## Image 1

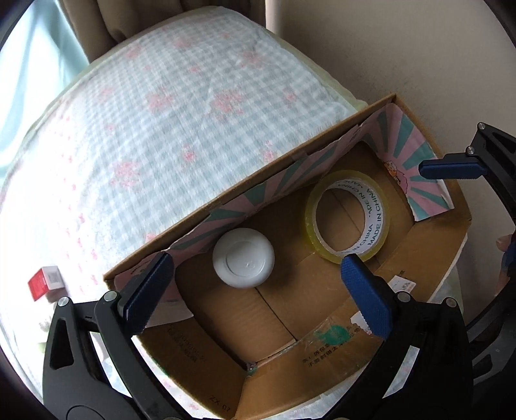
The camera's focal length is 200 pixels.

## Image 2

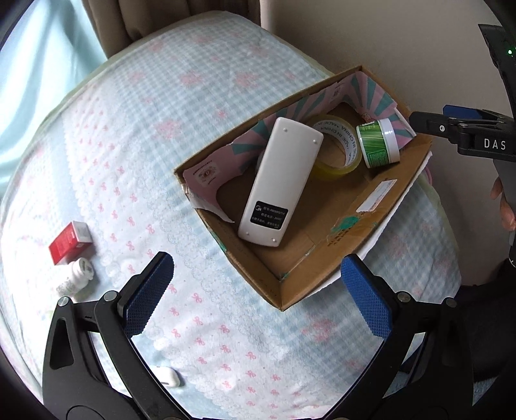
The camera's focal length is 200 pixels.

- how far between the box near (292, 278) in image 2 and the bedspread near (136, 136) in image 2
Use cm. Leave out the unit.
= 34.0
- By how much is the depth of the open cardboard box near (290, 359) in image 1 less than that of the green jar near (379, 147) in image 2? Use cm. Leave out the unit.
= 8.3
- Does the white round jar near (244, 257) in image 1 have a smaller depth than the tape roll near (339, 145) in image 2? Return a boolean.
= true
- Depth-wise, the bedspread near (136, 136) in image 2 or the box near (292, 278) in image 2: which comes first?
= box
